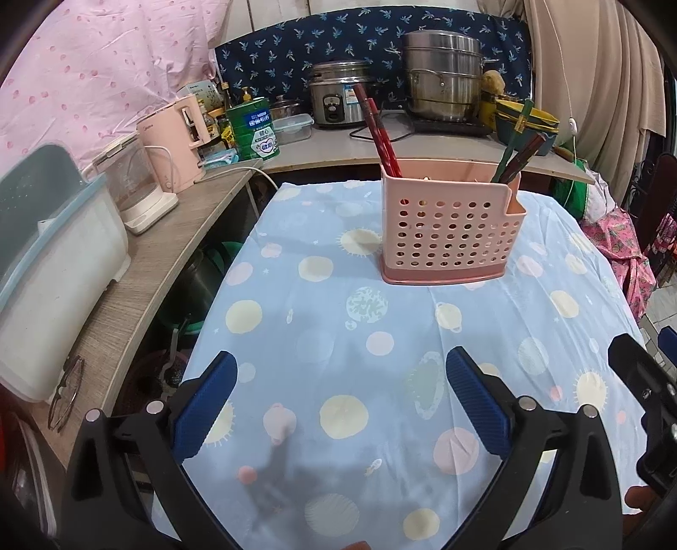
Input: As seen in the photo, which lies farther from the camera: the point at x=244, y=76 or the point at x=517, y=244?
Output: The point at x=244, y=76.
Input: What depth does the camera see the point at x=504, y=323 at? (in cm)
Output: About 26.6 centimetres.
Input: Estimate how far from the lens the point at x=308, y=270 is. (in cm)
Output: About 36.0 centimetres.
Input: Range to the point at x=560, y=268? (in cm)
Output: About 31.0 centimetres.
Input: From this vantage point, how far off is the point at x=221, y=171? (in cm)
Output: About 61.8 centimetres.
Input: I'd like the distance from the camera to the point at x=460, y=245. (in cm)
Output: About 28.7 centimetres.
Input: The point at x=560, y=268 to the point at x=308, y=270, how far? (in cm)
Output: About 40.6 centimetres.
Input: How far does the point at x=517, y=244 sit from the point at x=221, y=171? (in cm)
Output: About 70.7 centimetres.
